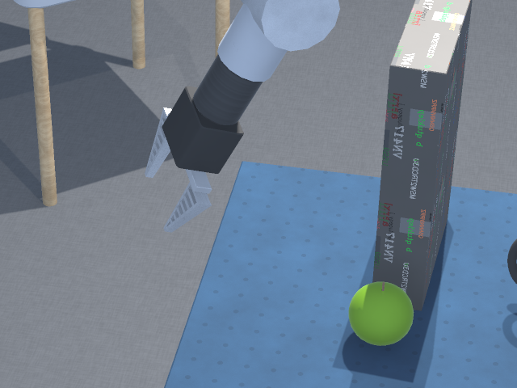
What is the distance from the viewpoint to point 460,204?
1.834 meters

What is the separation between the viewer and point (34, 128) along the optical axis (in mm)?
3181

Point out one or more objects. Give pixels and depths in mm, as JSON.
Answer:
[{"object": "box", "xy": [420, 144], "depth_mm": 1549}]

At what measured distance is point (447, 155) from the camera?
5.471 feet

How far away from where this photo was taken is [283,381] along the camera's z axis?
1.576 meters

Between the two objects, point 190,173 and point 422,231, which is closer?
point 190,173

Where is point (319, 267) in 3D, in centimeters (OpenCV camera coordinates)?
(6.9, 8.3, 173.1)

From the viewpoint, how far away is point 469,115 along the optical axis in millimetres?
3254

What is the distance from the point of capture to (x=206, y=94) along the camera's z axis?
121.7cm

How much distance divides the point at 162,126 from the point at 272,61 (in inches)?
5.14

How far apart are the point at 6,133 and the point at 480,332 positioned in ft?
5.639

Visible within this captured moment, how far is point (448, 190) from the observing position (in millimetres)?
1757

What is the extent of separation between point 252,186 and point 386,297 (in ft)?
1.055

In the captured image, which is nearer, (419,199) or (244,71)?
(244,71)

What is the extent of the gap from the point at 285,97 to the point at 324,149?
0.214 meters

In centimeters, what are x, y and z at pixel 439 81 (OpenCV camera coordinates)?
(17.7, -11.1, 150.2)

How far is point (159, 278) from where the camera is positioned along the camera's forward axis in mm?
2785

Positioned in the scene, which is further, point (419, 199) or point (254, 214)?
point (254, 214)
